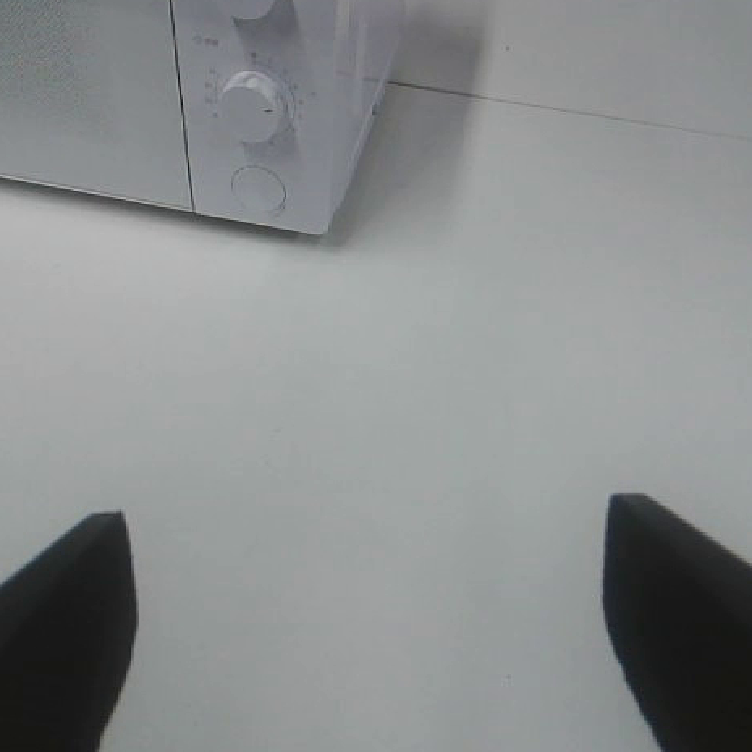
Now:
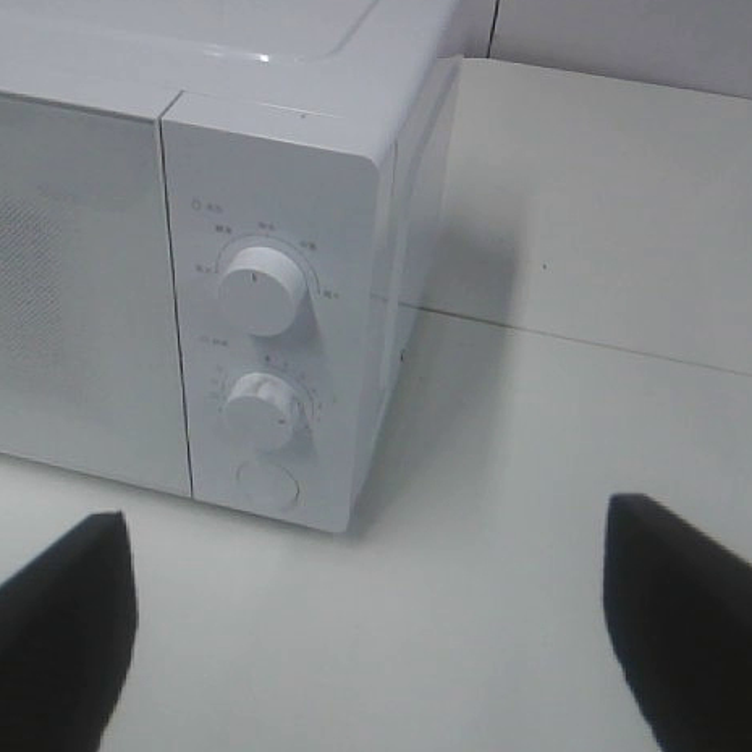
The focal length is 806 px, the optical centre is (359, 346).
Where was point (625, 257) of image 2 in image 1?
[581, 41]
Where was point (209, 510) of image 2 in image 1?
[208, 229]
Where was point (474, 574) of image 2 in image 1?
[438, 271]
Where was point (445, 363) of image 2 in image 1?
[414, 123]
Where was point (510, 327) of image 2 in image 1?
[473, 96]
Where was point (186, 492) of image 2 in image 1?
[188, 206]
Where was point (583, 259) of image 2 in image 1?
[542, 42]
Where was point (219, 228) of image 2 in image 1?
out of view
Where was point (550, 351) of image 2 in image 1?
[509, 114]
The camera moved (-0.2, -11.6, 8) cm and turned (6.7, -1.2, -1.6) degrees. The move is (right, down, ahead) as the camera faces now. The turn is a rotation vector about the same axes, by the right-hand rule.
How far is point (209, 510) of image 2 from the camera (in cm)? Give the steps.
Same point in image 1: (208, 229)
Lens distortion: small
Corrected for the turn = (208, 229) rotated by (-6.7, 1.2, 1.6) degrees = (229, 320)
Shift in y = 320 - 510 = -190 px
Pixels from centre = 320 - 346 = -26 px
Depth = (focal length · move down - pixels from centre · move ahead) / shift = (806 · (-11.6) - (-26) · 8) / (-190) = (-9349.6 - (-208)) / (-190) = -9141.6 / (-190) = 48.1 cm
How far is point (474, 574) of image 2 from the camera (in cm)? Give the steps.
Same point in image 1: (438, 271)
Lens distortion: small
Corrected for the turn = (438, 271) rotated by (-6.7, 1.2, 1.6) degrees = (456, 368)
Shift in y = 368 - 574 = -206 px
Pixels from centre = 368 - 346 = 22 px
Depth = (focal length · move down - pixels from centre · move ahead) / shift = (806 · (-11.6) - 22 · 8) / (-206) = (-9349.6 - 176) / (-206) = -9525.6 / (-206) = 46.2 cm
